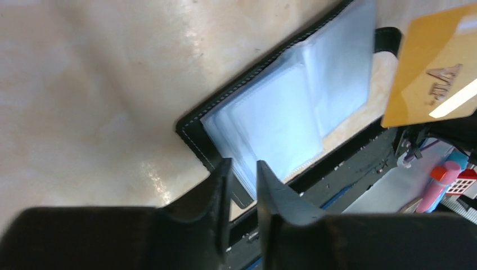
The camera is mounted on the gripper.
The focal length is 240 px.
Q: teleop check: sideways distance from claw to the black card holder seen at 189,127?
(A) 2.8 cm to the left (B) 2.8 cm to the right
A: (A)
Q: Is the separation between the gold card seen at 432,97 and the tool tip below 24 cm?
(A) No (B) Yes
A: (B)
